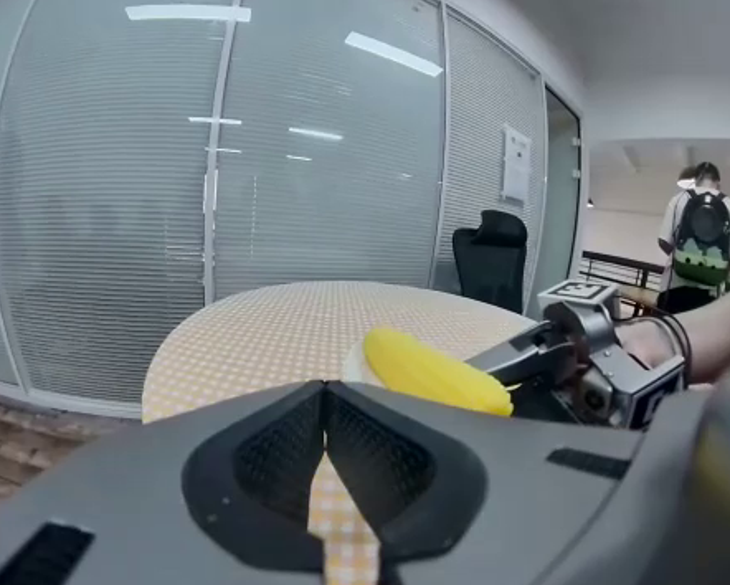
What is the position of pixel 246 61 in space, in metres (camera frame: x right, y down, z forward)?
(-0.417, -0.888, 0.647)

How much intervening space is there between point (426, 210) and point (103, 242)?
4.694ft

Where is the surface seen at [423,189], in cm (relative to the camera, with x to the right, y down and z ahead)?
(30.0, -49.8, 117.0)

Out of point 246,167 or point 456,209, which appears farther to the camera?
point 456,209

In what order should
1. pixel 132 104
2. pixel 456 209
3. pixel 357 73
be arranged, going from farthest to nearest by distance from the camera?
pixel 456 209 > pixel 357 73 > pixel 132 104

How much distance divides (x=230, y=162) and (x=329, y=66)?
600mm

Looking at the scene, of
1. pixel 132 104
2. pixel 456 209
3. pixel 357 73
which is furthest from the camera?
pixel 456 209

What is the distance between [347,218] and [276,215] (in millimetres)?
306

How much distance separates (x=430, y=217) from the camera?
1.23 m

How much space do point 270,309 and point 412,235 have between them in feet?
2.74

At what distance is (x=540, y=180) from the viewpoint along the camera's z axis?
1.62 meters

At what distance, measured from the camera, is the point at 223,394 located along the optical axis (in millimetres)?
295

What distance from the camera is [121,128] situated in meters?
0.51

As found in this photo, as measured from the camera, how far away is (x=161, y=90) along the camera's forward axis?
1.747ft

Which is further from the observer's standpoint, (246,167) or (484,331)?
(246,167)

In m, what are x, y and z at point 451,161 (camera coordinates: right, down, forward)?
(0.475, -0.669, 1.197)

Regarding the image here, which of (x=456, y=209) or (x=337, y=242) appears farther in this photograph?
(x=456, y=209)

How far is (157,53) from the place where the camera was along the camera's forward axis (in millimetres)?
468

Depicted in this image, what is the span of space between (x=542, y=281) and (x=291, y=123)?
2.23 metres

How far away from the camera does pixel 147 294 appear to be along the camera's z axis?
29.11 inches

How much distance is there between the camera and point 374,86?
90.8 cm

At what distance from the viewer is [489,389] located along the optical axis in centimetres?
14.6

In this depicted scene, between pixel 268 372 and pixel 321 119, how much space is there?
964 millimetres
